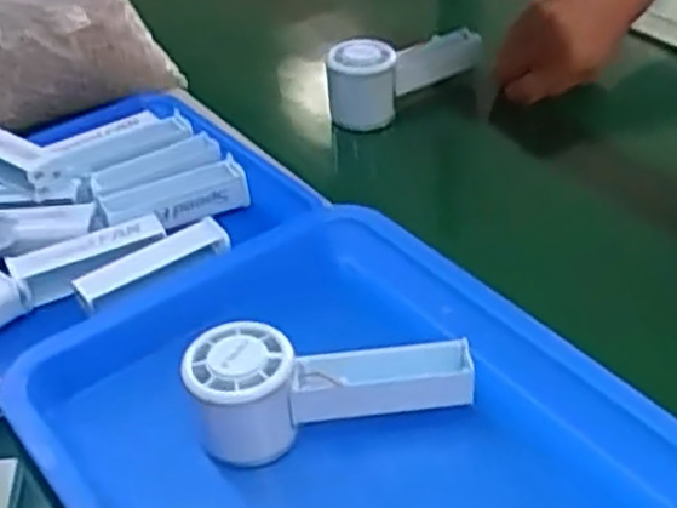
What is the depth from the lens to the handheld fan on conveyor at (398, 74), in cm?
78.5
